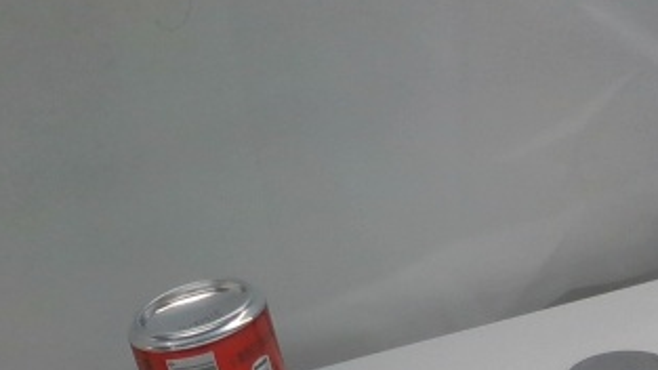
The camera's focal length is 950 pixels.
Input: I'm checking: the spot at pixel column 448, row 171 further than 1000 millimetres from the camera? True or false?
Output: False.
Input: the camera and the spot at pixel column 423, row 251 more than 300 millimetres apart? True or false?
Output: True.
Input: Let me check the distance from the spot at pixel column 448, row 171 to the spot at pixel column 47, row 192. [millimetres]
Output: ~254 millimetres.
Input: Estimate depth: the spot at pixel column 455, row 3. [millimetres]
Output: ~599 millimetres.
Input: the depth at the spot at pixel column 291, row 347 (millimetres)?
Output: ~625 millimetres.
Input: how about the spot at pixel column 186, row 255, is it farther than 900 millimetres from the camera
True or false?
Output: False.
